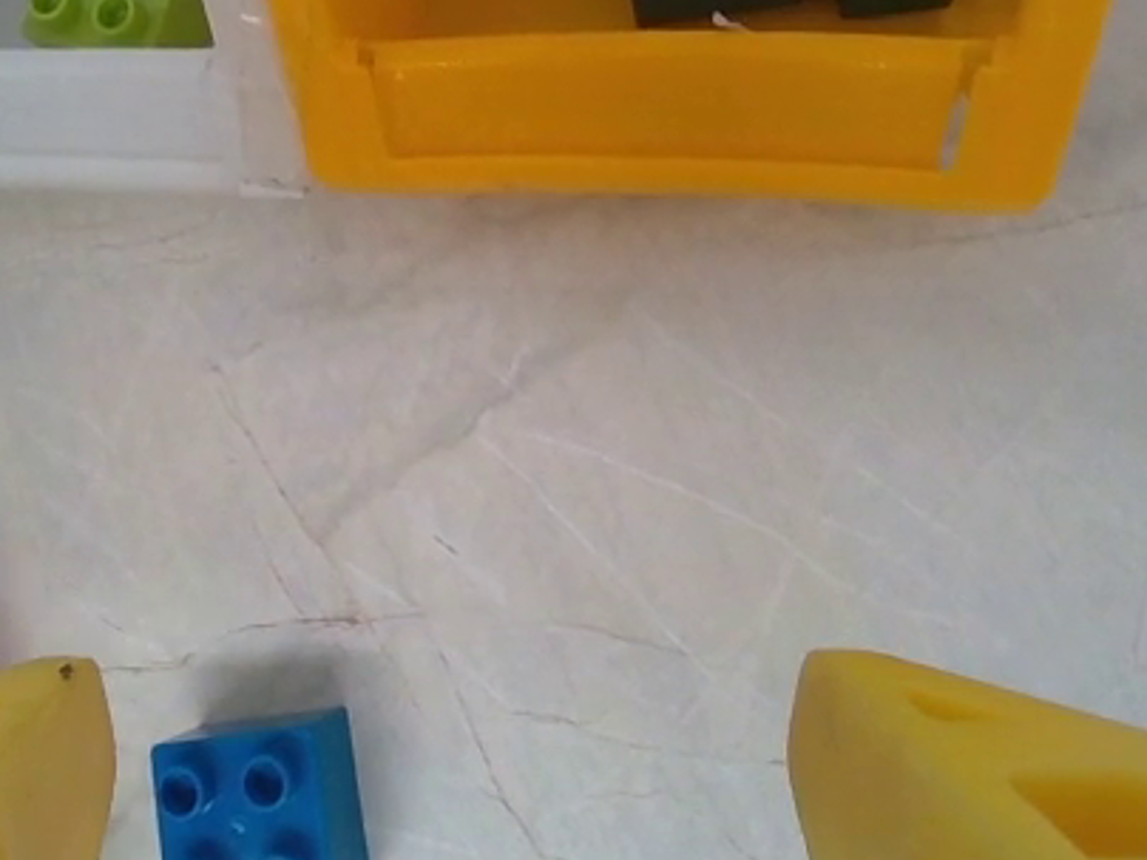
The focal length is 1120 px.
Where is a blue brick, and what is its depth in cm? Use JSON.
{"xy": [256, 798], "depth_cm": 19.0}
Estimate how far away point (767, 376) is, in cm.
20.2
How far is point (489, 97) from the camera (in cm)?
18.0
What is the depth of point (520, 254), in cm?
21.9
